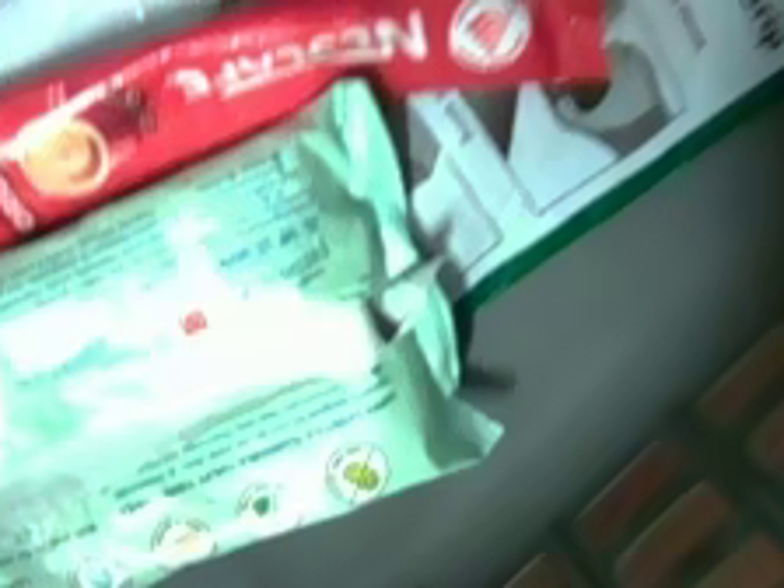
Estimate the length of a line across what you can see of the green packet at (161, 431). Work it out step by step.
Actual size: about 6.9 cm
Endpoints: (74, 230), (215, 554)
Apparent size = sqrt((215 - 74)^2 + (554 - 230)^2) = 353 px
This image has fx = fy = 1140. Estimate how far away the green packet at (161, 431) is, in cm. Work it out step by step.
Distance = focal length * actual size / apparent size = 1140 * 6.9 / 353 = 22.3 cm
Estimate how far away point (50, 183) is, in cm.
21.8
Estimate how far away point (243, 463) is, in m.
0.224
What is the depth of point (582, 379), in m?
0.255
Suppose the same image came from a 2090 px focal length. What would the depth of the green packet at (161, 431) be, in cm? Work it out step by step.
Distance = focal length * actual size / apparent size = 2090 * 6.9 / 353 = 40.9 cm
